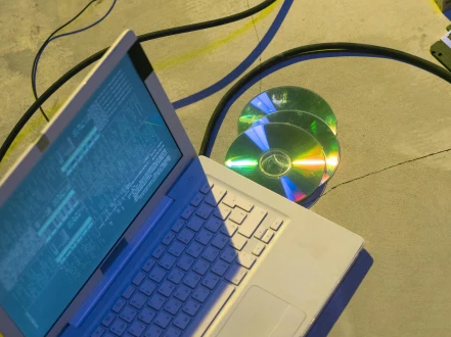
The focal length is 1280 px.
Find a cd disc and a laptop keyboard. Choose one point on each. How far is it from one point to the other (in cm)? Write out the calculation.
Cd disc: at (279, 159), depth ≈ 146.1 cm
Laptop keyboard: at (176, 295), depth ≈ 136.0 cm
Difference across the image ≈ 18.7 cm
Depth difference = 146.1 - 136.0 = 10.1 cm
Straight-line distance = √(difference across the image² + depth difference²) = √(18.7² + 10.1²) = 21.3 cm
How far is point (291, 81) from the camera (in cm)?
150.9
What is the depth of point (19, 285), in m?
1.24
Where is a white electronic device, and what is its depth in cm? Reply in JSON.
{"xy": [146, 267], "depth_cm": 137.1}
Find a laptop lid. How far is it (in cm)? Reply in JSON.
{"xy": [72, 202], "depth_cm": 125.2}
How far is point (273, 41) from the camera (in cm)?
154.1
